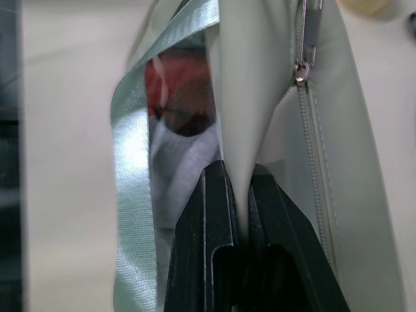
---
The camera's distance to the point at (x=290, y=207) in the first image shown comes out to 6.6 cm.
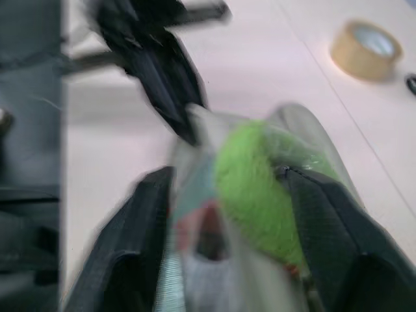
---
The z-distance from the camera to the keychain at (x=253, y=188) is 9.8 cm.
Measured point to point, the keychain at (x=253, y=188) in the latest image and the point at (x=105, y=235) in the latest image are 5.5 cm apart.
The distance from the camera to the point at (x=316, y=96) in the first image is 10.1 cm.
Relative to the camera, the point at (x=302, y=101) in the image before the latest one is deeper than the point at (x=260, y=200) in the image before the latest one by 3.3 cm.
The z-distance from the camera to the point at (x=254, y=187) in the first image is 6.8 cm.
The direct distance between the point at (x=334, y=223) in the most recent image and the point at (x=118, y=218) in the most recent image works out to 5.7 cm.
